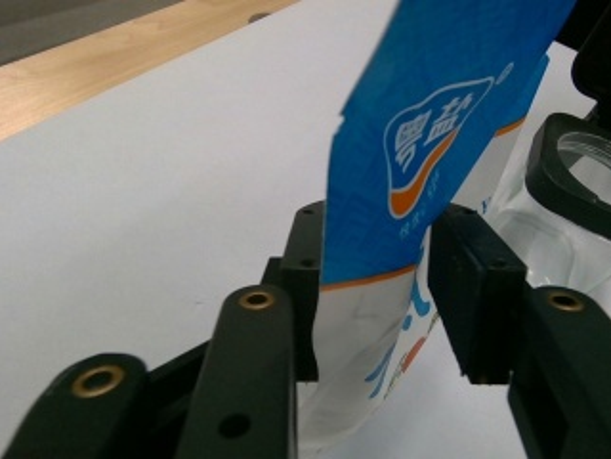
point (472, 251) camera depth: 3.1 inches
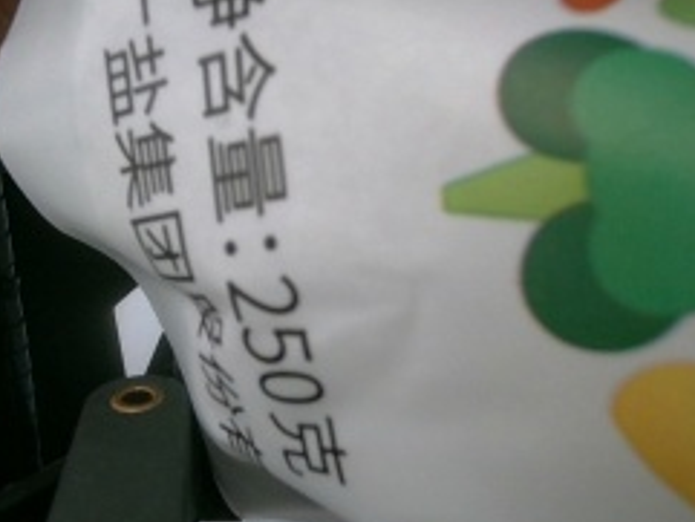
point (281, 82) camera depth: 2.2 inches
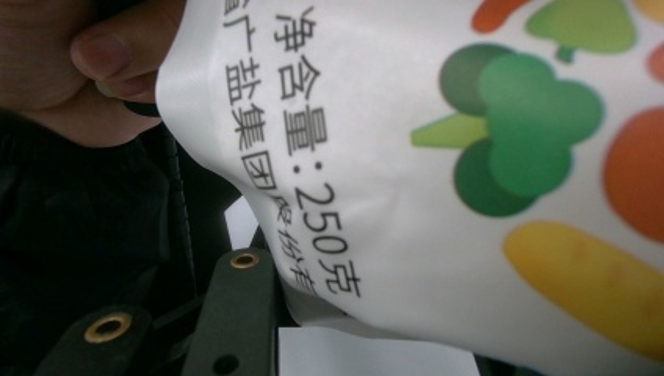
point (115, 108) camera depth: 5.5 inches
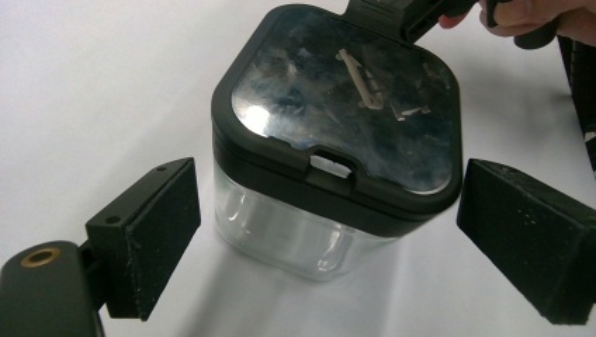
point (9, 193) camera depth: 5.4 inches
